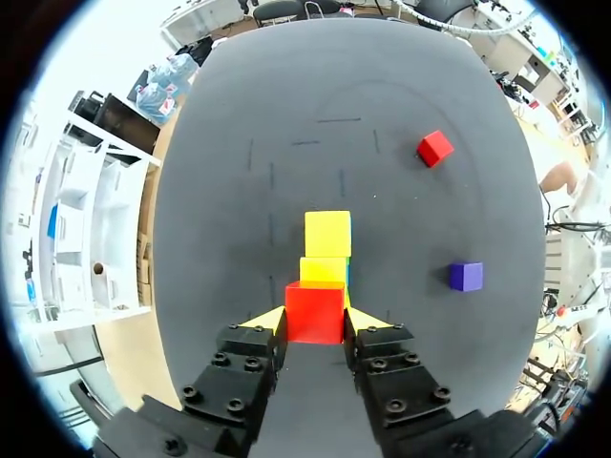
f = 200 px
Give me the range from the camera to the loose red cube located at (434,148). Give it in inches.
Measured from the camera, the loose red cube located at (434,148) is 7.2 in away.
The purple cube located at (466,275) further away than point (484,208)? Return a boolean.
False
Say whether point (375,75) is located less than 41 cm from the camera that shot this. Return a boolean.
True
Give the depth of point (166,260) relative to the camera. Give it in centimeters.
The depth of point (166,260) is 24.5 cm.
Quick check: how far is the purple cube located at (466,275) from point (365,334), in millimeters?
The estimated distance from point (365,334) to the purple cube located at (466,275) is 169 mm.
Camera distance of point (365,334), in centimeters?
The distance from the camera to point (365,334) is 7.5 cm.
